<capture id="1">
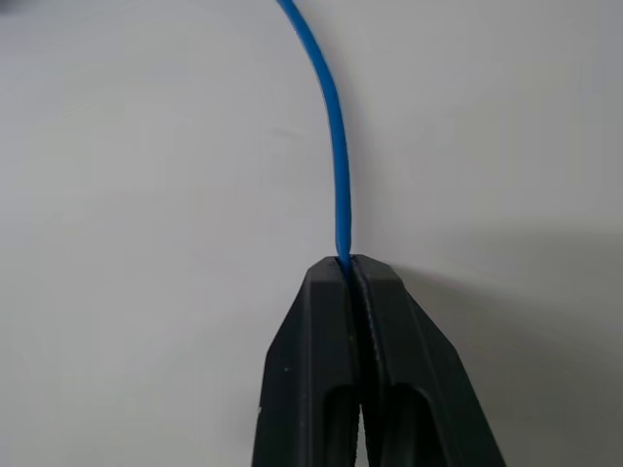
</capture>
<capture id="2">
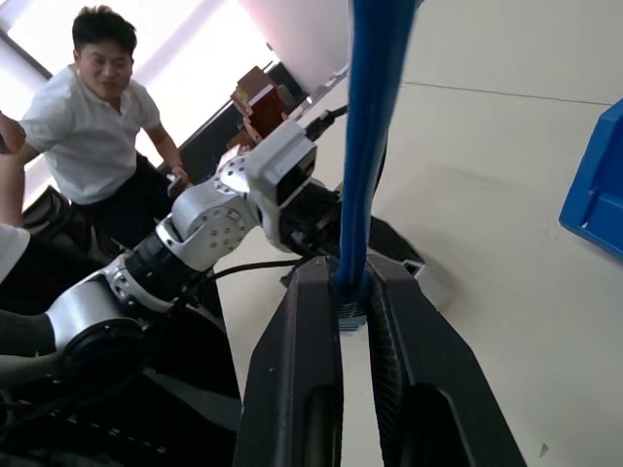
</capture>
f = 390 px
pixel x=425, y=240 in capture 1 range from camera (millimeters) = 103
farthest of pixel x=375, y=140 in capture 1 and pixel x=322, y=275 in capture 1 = pixel x=375, y=140 in capture 1
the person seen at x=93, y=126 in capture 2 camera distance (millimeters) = 1020
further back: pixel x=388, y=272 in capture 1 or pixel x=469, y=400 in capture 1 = pixel x=388, y=272 in capture 1
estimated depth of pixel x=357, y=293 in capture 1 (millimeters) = 80
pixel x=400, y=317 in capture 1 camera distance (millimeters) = 68
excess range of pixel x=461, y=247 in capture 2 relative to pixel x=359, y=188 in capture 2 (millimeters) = 227
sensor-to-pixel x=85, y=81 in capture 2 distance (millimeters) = 999
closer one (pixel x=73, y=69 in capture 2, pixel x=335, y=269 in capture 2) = pixel x=335, y=269 in capture 2
